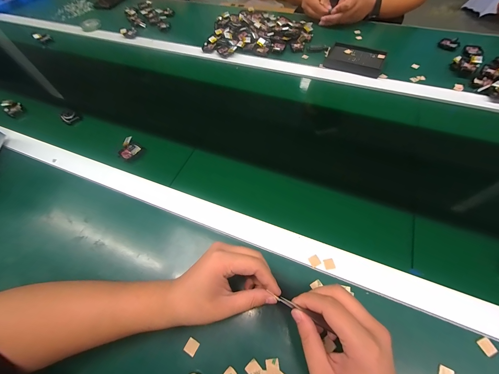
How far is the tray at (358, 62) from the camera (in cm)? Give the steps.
Endpoints: (327, 53), (383, 65)
Real size ≈ 14.5 cm
Apparent size = sqrt((383 - 327)^2 + (65 - 53)^2) = 57 px
Focal length ≈ 210 px
Distance = focal length * real size / apparent size = 210 * 14.5 / 57 = 53.4 cm
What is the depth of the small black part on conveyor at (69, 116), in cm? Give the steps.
Endpoints: (59, 117), (81, 117)
Real size ≈ 4.9 cm
Apparent size = 81 - 59 = 22 px
Distance = focal length * real size / apparent size = 210 * 4.9 / 22 = 46.8 cm
